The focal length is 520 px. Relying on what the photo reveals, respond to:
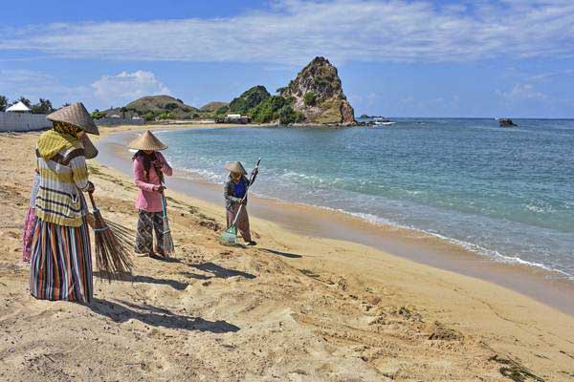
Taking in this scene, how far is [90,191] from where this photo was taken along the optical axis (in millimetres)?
4434

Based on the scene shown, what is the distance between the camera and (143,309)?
475 centimetres

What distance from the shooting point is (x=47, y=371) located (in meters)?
3.38

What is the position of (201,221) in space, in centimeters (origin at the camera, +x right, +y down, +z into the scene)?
(-164, 58, 995)

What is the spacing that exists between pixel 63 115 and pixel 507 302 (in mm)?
5811

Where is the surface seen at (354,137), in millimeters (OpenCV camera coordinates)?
(8863, -7103, 68438)

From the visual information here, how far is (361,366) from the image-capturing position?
409cm

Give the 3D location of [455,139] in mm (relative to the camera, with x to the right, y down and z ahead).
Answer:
(20072, -6084, 61906)

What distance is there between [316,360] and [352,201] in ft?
36.4

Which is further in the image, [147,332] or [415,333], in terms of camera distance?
[415,333]

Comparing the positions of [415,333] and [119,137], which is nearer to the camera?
[415,333]

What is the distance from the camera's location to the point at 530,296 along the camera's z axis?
286 inches

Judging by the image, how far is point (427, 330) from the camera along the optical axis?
5203mm

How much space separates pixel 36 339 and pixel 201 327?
1352 mm

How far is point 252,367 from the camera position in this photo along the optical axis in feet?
12.8

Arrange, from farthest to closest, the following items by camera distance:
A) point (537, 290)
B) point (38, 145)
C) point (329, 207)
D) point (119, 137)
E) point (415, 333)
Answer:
point (119, 137) > point (329, 207) > point (537, 290) > point (415, 333) > point (38, 145)

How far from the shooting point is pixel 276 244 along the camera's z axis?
905cm

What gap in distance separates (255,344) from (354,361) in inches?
32.1

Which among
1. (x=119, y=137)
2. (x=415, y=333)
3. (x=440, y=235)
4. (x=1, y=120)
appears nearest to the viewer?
(x=415, y=333)

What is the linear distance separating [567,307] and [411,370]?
3.82 meters

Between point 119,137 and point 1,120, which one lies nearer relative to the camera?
point 1,120

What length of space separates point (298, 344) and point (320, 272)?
3016 mm

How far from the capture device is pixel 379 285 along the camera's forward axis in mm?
7020
